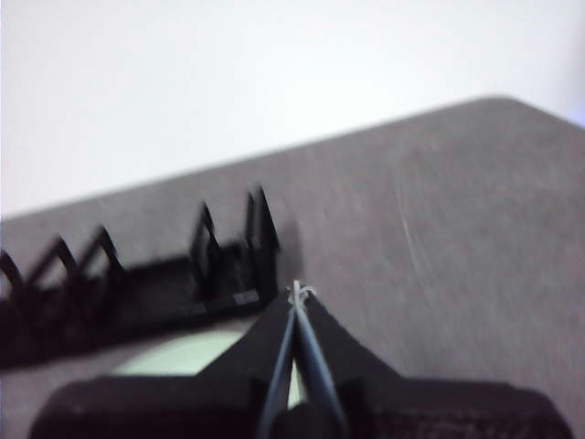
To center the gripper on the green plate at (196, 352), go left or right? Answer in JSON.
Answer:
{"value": "left"}
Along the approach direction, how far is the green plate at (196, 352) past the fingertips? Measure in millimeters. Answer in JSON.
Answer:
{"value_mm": 182}
